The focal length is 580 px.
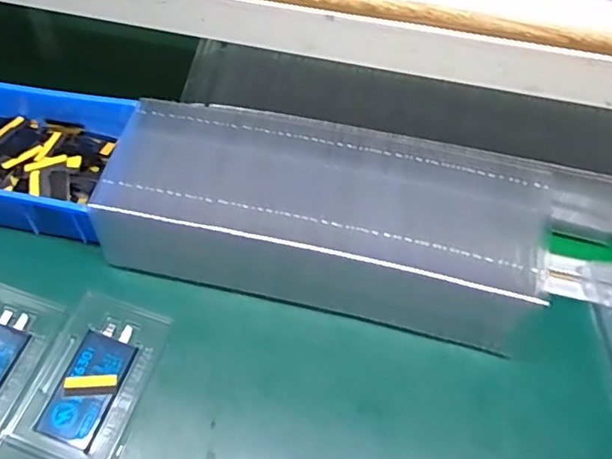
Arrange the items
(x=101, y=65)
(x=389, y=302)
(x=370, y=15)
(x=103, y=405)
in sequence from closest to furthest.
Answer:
(x=370, y=15) → (x=103, y=405) → (x=389, y=302) → (x=101, y=65)

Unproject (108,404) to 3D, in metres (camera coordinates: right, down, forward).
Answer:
(-0.151, 0.133, 0.428)

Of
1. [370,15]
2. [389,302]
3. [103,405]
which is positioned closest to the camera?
[370,15]

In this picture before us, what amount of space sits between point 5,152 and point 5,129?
29 millimetres

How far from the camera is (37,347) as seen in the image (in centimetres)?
44.4

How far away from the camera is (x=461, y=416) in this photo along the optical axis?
467 mm

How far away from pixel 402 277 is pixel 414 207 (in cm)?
6.0

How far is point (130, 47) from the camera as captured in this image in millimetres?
929

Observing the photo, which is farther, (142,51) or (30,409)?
(142,51)

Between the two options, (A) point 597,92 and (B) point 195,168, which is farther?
(B) point 195,168

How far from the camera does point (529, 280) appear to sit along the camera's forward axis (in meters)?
0.43

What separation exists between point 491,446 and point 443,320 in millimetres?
98

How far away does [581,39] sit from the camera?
37.5cm

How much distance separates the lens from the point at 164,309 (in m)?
0.48

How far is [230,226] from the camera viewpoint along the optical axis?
425 millimetres

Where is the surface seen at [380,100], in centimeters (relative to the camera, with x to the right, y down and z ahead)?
(6.6, -11.8, 53.0)

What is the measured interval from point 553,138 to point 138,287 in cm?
38.2

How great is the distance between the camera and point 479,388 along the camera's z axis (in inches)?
18.90

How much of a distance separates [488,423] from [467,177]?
7.52 inches

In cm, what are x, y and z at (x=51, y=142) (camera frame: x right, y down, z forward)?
(-24.7, -8.5, 53.4)

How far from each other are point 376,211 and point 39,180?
30.5 centimetres

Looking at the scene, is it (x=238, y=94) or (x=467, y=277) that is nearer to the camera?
(x=467, y=277)

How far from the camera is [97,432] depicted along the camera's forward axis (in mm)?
419
